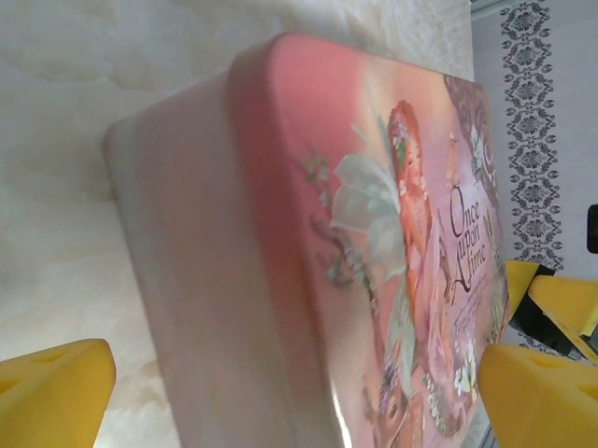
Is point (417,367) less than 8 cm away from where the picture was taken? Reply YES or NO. NO
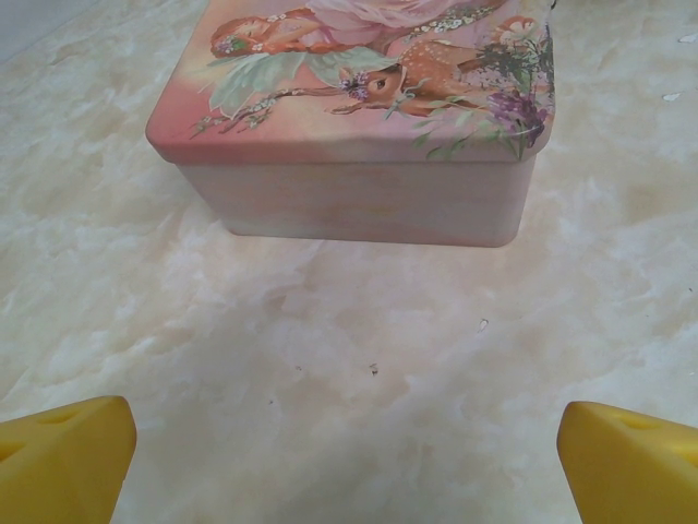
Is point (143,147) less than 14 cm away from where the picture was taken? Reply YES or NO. NO
